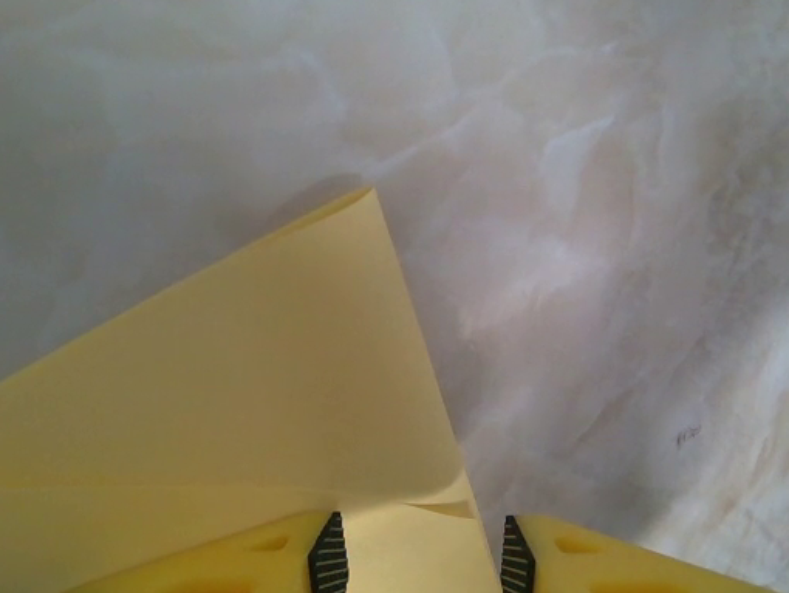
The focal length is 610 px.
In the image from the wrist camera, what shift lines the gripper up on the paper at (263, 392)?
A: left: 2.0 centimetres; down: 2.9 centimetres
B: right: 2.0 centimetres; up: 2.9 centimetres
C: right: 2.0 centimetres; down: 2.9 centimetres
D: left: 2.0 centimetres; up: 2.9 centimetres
D
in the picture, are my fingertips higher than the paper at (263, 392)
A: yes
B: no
B
